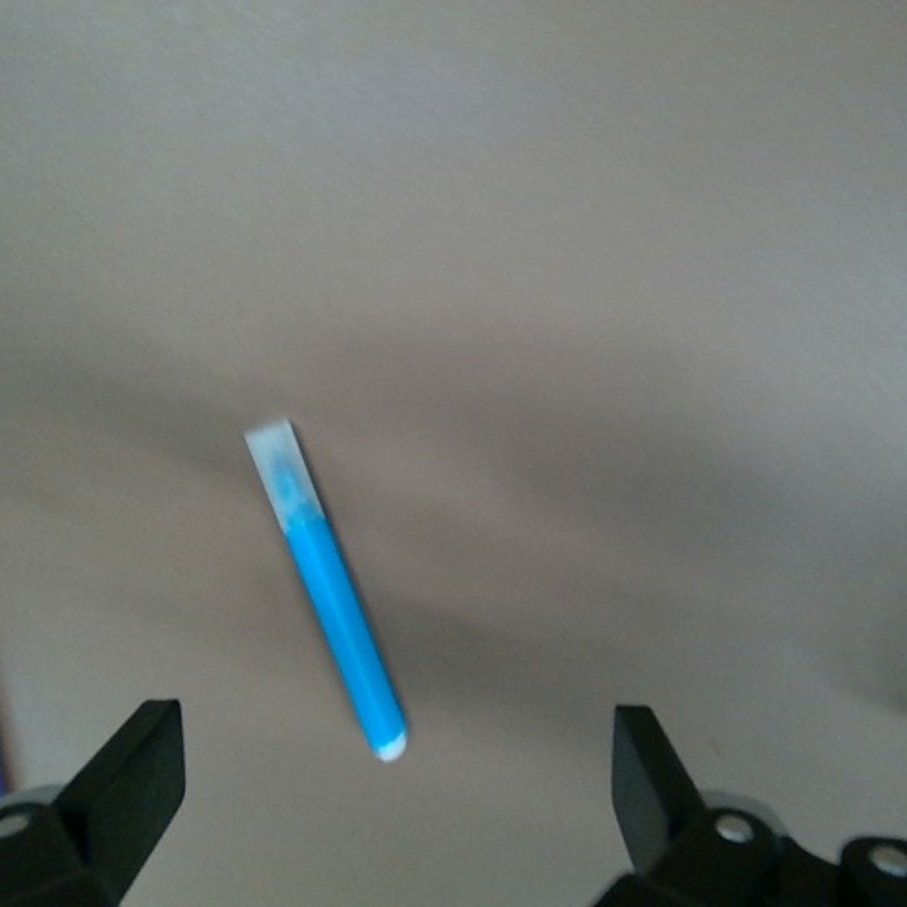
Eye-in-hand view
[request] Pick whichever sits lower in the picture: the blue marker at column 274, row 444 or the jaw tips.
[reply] the jaw tips
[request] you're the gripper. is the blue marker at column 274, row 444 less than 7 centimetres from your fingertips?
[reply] no
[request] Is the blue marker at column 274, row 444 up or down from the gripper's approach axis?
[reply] up
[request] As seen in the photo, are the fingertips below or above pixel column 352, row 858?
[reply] above
